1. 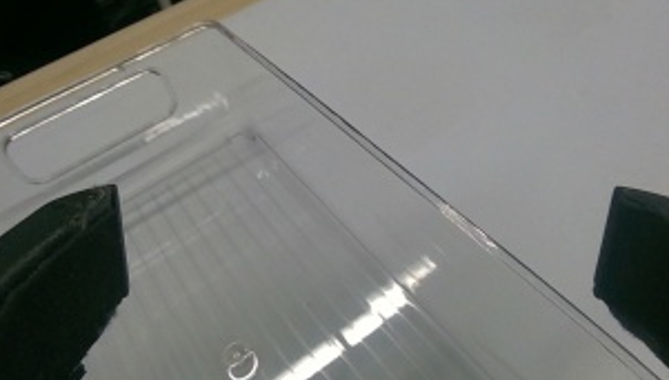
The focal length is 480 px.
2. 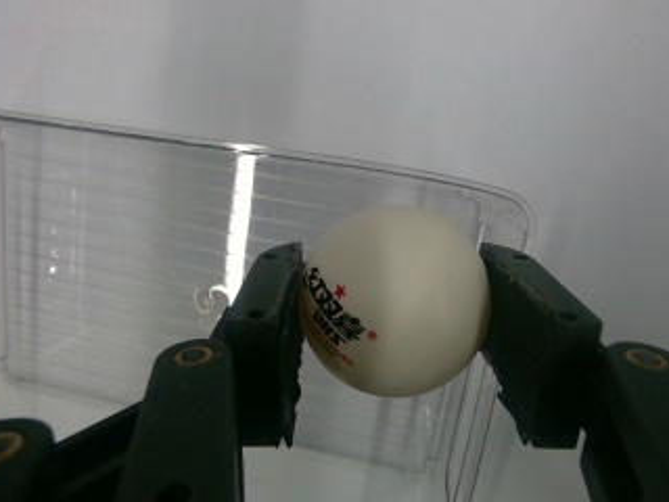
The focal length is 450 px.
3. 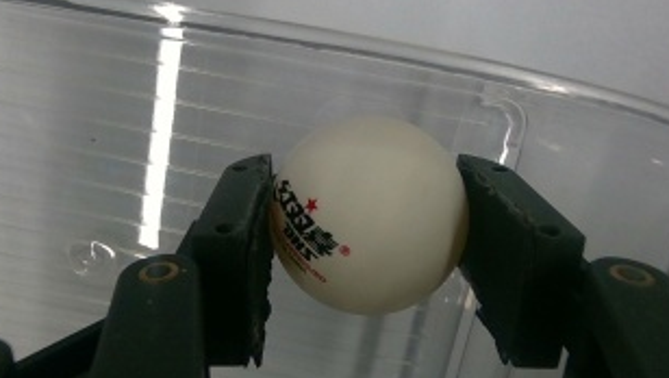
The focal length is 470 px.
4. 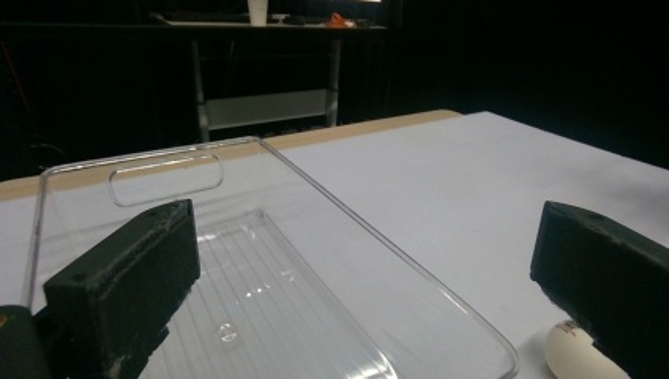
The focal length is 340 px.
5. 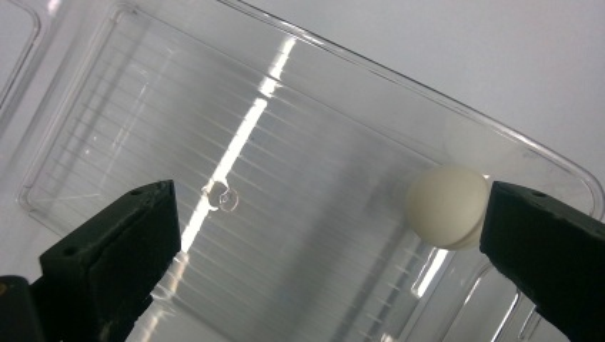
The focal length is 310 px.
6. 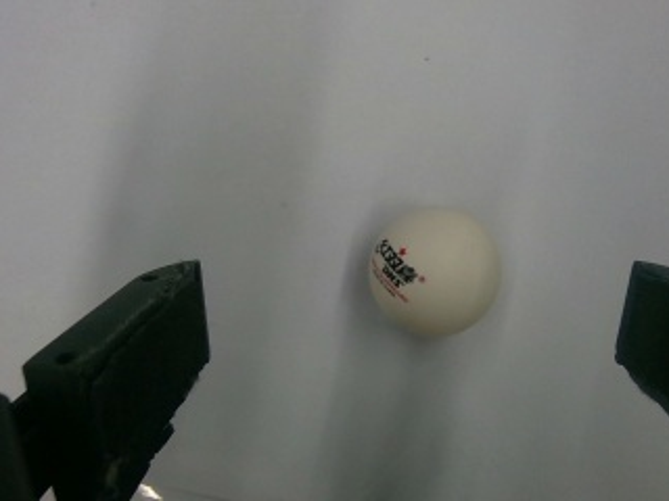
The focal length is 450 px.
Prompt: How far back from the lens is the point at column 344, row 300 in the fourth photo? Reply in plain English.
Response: It's about 0.249 metres away.

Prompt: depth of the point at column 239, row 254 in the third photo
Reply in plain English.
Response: Approximately 0.070 metres.

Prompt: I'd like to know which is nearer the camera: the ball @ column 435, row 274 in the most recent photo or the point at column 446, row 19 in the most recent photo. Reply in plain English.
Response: The ball @ column 435, row 274 in the most recent photo, I think.

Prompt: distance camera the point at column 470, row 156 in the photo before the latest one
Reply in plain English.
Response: It's roughly 0.169 metres from the lens.

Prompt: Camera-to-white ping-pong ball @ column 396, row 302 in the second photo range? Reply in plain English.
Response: Roughly 0.069 metres.

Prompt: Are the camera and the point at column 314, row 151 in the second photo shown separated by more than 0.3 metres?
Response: No.

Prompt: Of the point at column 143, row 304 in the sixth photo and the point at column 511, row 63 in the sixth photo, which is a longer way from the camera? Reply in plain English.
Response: That's the point at column 511, row 63 in the sixth photo.

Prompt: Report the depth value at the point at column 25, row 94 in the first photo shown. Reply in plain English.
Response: Close to 0.368 metres.

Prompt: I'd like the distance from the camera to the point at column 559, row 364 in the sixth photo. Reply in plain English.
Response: 0.152 metres from the camera.

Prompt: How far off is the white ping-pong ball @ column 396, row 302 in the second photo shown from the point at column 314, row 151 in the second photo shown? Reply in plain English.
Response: Straight line: 0.153 metres.

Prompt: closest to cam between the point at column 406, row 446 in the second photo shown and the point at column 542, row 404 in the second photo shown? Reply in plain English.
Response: The point at column 542, row 404 in the second photo shown is the nearer one.

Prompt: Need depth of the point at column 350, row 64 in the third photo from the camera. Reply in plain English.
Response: The depth is 0.137 metres.

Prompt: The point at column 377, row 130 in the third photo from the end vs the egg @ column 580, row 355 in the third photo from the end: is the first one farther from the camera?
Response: Yes.

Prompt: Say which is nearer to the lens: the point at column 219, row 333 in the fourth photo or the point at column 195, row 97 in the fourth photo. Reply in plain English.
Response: Looks like the point at column 219, row 333 in the fourth photo.

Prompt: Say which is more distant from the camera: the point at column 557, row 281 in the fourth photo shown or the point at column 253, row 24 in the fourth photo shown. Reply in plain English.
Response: My answer is the point at column 253, row 24 in the fourth photo shown.

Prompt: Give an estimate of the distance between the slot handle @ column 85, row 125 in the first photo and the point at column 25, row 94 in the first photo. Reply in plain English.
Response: They're about 0.126 metres apart.

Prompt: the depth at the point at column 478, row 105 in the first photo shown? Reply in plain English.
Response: Its depth is about 0.289 metres.

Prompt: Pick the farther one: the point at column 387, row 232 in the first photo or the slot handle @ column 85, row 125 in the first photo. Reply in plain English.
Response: The slot handle @ column 85, row 125 in the first photo is farther.

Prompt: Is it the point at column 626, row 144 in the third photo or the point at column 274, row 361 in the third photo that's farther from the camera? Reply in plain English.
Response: The point at column 274, row 361 in the third photo is further.

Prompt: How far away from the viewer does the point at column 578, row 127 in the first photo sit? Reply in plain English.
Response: Maybe 0.269 metres.

